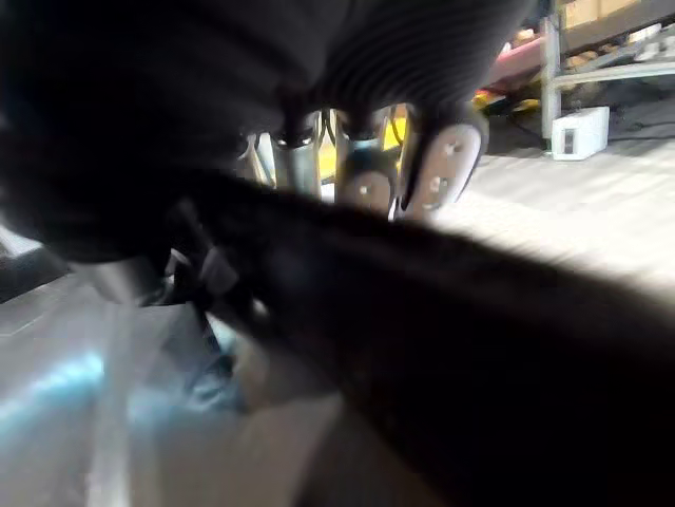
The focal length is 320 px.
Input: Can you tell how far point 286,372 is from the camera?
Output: 9.8 cm
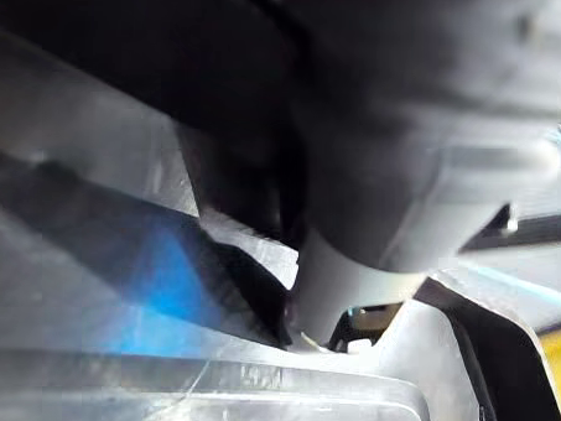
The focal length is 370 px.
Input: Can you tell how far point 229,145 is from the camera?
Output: 10.1 cm
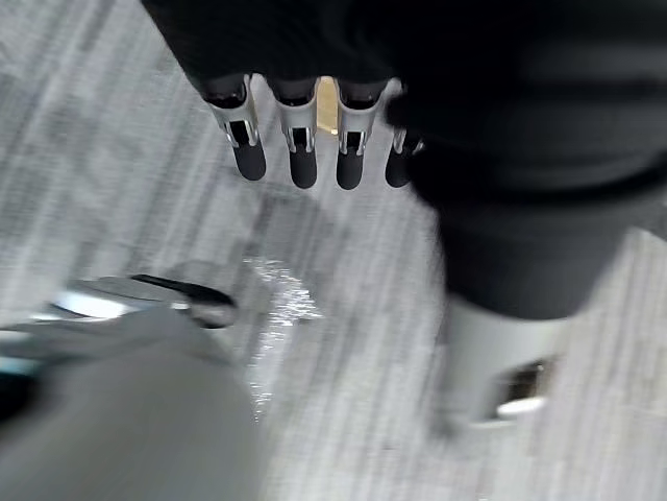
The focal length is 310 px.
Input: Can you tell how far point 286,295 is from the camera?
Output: 60.2 cm
